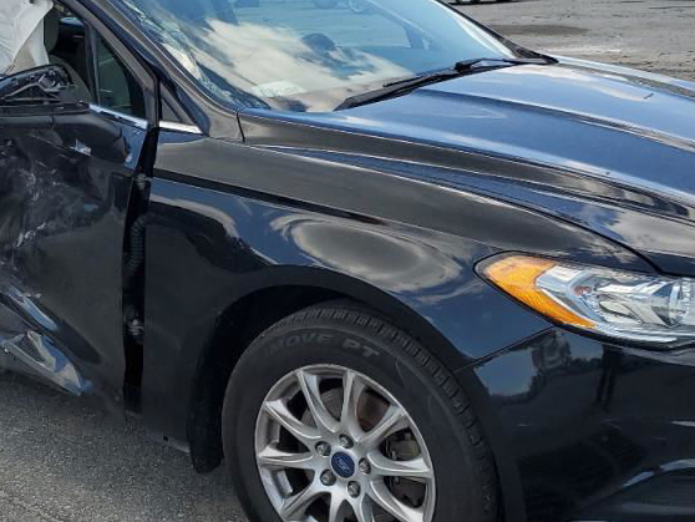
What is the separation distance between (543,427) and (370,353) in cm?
43

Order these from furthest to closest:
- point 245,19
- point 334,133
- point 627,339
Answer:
point 245,19 → point 334,133 → point 627,339

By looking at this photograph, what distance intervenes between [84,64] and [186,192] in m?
0.66

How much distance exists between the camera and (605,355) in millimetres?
2674

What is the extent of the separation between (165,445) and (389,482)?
2.96 feet

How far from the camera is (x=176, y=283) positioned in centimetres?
324

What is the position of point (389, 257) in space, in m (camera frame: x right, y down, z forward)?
(0.09, -0.01, 2.87)

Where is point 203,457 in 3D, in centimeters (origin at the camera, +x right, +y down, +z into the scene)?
(-39, 53, 338)

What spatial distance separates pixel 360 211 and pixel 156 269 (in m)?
0.65

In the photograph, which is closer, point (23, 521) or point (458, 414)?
point (458, 414)

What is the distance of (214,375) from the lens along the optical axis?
330cm

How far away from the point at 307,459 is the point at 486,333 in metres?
0.62

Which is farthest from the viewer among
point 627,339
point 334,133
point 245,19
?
point 245,19

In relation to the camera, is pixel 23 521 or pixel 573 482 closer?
pixel 573 482

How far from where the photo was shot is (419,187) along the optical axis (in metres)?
2.92

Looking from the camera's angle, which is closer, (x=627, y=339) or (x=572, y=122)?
(x=627, y=339)

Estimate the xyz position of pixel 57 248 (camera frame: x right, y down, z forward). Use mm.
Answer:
(-832, -36, 3532)

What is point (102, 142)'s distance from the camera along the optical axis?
341cm

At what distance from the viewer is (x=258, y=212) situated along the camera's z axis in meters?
3.08

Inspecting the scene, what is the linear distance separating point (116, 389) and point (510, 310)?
1.26 m

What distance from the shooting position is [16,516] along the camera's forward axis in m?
3.56

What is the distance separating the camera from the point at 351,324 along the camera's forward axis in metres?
2.93

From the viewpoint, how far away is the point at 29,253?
3.62 meters
